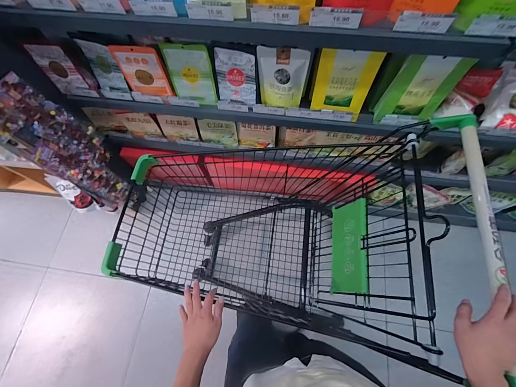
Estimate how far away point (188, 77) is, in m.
0.72
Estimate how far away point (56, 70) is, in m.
0.77
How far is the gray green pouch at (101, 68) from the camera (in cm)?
78.0
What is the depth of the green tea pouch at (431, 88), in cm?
66.6
